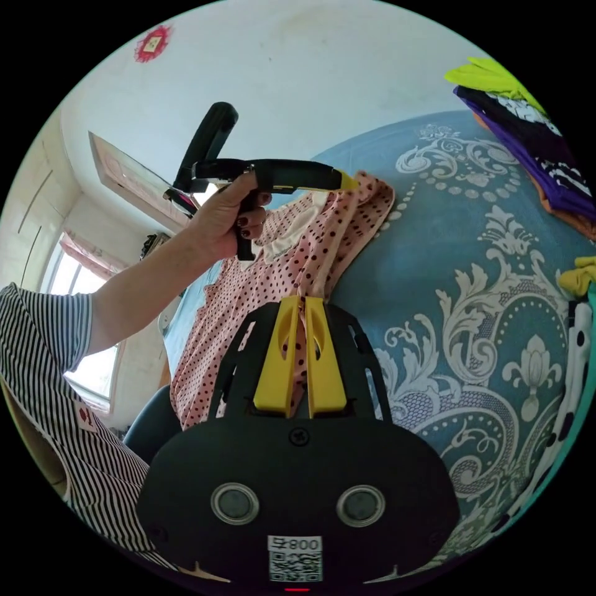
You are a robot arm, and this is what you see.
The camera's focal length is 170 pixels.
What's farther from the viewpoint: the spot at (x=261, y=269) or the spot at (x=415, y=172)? The spot at (x=261, y=269)
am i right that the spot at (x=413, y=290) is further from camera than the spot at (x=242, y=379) Yes
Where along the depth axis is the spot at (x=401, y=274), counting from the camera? Around 7.3 inches
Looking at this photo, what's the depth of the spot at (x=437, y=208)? Around 7.1 inches
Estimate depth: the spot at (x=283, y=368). Around 2.8 inches
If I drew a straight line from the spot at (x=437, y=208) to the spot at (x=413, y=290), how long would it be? Around 5.5 inches
